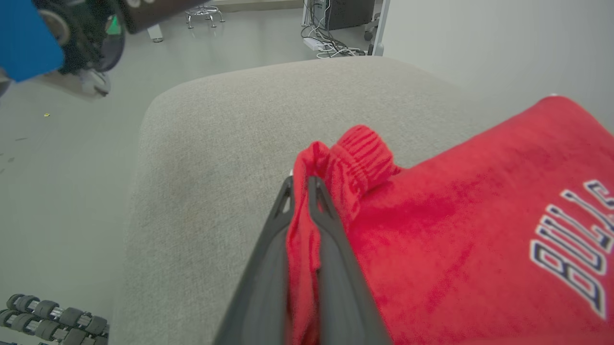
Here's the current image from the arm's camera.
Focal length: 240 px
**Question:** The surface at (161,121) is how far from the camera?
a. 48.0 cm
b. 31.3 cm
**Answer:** b

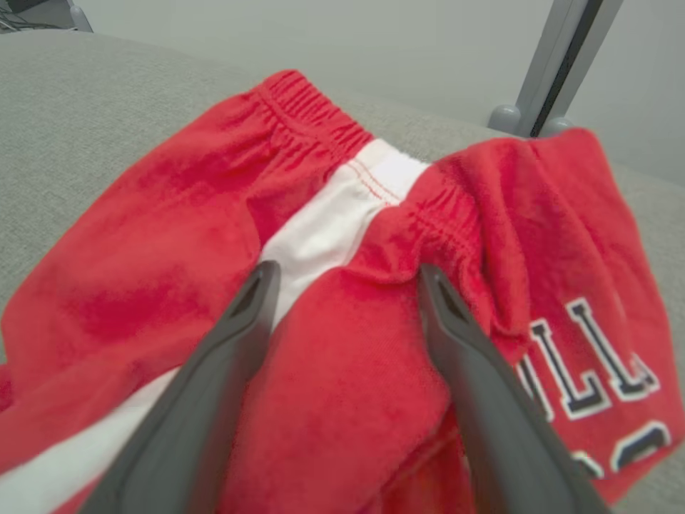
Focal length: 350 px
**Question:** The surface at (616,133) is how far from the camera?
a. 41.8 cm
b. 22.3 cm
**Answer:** a

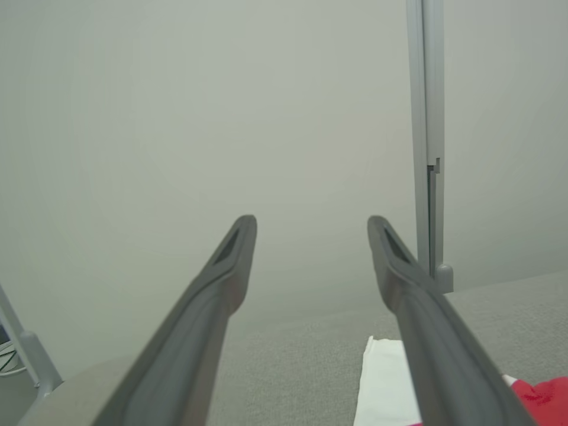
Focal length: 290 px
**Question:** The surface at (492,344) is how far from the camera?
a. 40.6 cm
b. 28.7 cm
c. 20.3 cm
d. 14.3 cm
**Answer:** b

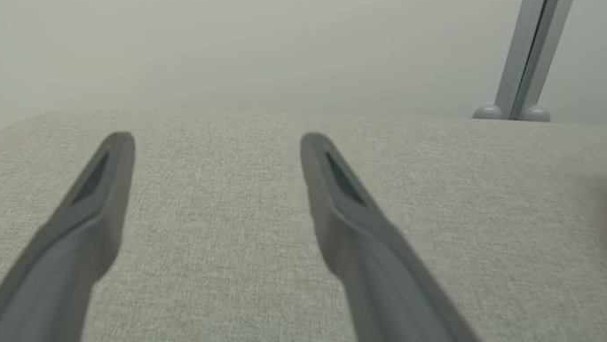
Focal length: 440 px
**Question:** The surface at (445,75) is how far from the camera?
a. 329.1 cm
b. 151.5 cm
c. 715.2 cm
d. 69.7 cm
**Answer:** d

